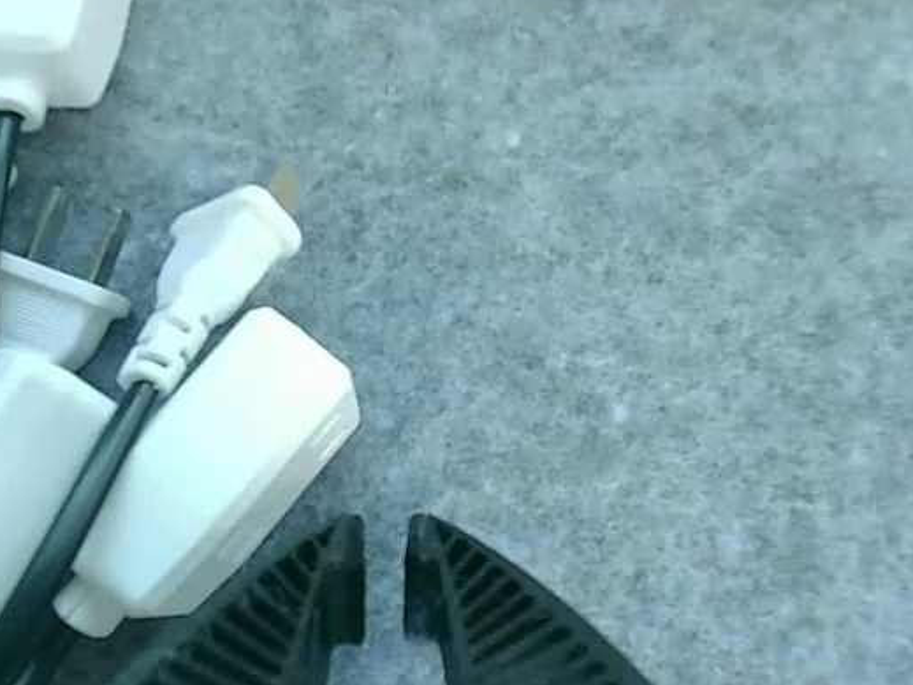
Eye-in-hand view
Query: Ranking the objects by how close they appear to the image's bottom edge, closest first, does the white plug rank above the white block at 210,467?
Result: no
Query: If a horizontal line swept up the image from its bottom edge, which would it touch first, the white block at 210,467 or the white plug?
Result: the white block
